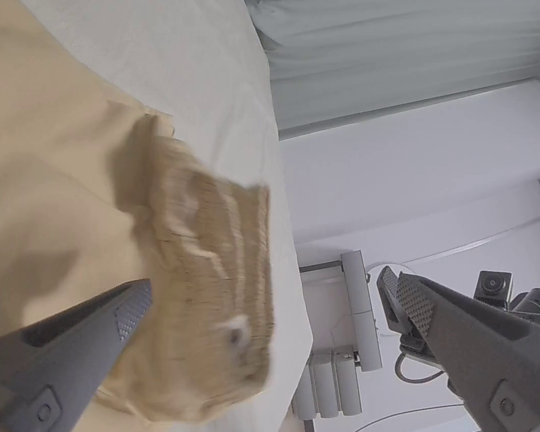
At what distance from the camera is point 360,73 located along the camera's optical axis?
144.7cm

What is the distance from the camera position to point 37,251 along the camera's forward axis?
0.11 meters

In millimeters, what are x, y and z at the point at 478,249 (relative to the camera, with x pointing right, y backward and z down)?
(1963, -2151, 421)

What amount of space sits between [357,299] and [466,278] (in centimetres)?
112.9

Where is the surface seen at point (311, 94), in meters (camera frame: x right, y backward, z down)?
(0.284, -1.618, -0.801)

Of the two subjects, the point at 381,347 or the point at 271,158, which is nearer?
the point at 271,158

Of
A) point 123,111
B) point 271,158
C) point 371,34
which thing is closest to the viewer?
point 123,111

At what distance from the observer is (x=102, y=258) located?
6.05 inches

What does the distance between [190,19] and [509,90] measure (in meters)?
2.78

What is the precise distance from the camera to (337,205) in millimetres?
2028

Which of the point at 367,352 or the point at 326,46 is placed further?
the point at 367,352

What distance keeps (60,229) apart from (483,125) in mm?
2604

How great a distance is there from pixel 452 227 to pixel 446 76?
1348 millimetres

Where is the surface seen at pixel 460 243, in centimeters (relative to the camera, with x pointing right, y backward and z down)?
(175.5, -216.5, 33.7)

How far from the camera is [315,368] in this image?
7.283 ft

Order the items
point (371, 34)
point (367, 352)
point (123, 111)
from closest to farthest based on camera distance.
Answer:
point (123, 111)
point (371, 34)
point (367, 352)

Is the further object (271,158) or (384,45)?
(384,45)

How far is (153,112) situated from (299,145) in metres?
1.95

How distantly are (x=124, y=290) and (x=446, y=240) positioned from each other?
2698mm

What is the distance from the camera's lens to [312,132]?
2.03 meters

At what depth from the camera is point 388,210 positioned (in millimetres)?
1967

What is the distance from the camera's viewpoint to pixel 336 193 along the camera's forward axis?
6.641 ft

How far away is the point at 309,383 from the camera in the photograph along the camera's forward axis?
222.0 centimetres
